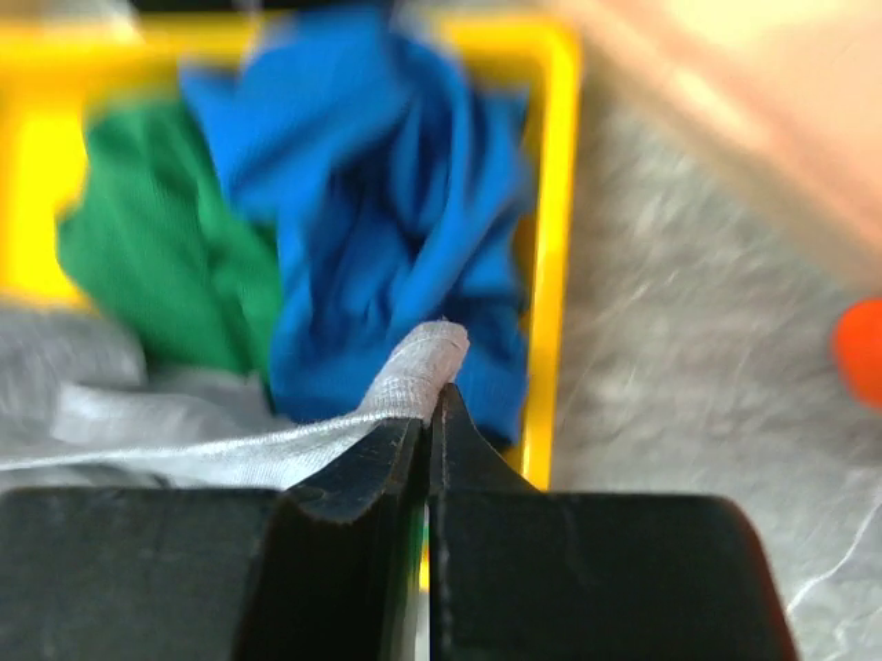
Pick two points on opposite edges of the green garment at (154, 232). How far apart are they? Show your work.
Physical size ≈ 12.4 cm
Endpoints: (86, 133), (251, 371)
Size in pixels = √((251 - 86)² + (371 - 133)²) = 290 px
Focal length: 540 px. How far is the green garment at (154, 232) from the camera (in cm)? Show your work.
Depth = focal length × physical size / size in pixels = 540 × 12.4 / 290 = 23.1 cm
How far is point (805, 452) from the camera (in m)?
0.27
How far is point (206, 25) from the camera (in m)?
0.24
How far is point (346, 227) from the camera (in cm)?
23.1
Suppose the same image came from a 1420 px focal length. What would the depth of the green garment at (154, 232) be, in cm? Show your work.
Depth = focal length × physical size / size in pixels = 1420 × 12.4 / 290 = 60.7 cm
